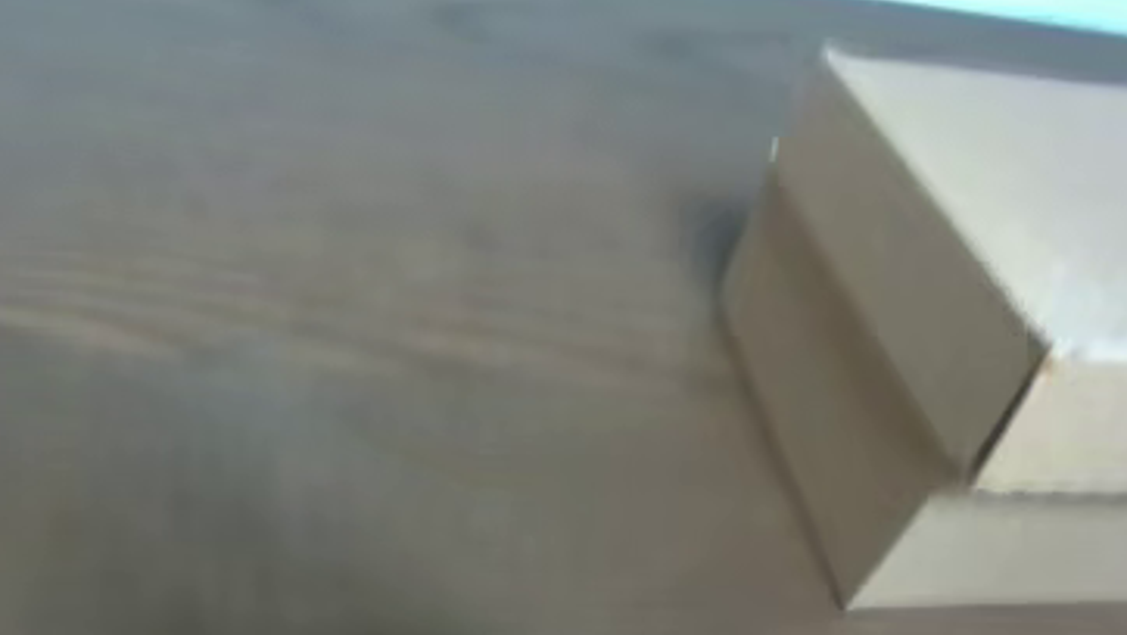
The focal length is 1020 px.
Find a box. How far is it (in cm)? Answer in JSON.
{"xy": [1097, 300], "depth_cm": 22.4}
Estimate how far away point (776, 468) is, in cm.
31.9
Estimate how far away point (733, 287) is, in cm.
36.5
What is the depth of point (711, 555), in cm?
29.0
